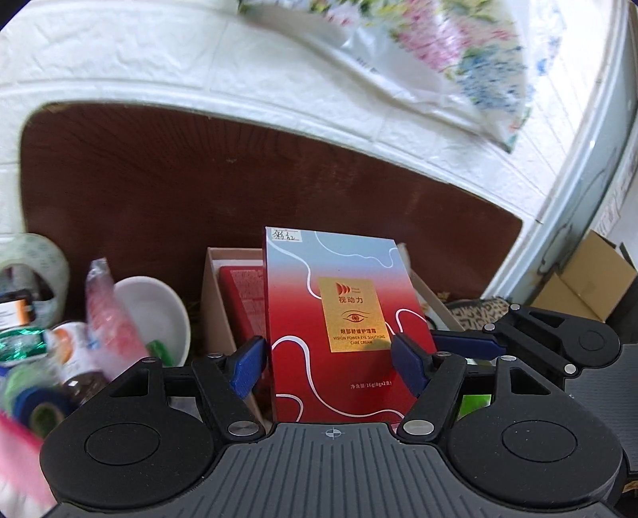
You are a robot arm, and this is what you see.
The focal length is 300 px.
[request] distance camera pixel (298, 241)
Report lengths in cm. Use a full sentence.
[reply] Looking through the camera, pixel (298, 241) is about 18 cm away.
[request] distance camera pixel (547, 211)
Report lengths in cm. Use a full sentence.
[reply] Looking through the camera, pixel (547, 211) is about 71 cm away.
[request] distance camera pixel (542, 93)
Report lengths in cm. Use a full sentence.
[reply] Looking through the camera, pixel (542, 93) is about 41 cm away.
[request] distance camera pixel (291, 163)
Report lengths in cm. Use a full sentence.
[reply] Looking through the camera, pixel (291, 163) is about 27 cm away.
[request] distance camera pixel (301, 269)
Report lengths in cm. Use a full sentence.
[reply] Looking through the camera, pixel (301, 269) is about 17 cm away.
[request] distance camera pixel (553, 199)
Report lengths in cm. Use a full sentence.
[reply] Looking through the camera, pixel (553, 199) is about 68 cm away.
[request] What's the range from the camera to pixel (445, 172)? Report lengths in cm. Use a full sentence.
[reply] From where the picture was taken, pixel (445, 172) is about 42 cm away.
